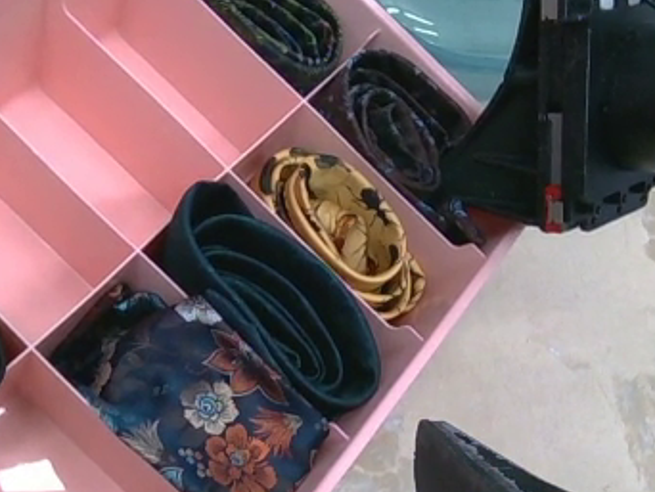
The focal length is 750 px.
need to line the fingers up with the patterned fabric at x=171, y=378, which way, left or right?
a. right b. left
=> b
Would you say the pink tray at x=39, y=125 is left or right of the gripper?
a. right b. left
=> b
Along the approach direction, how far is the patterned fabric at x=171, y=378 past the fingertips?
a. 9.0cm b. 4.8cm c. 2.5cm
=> a
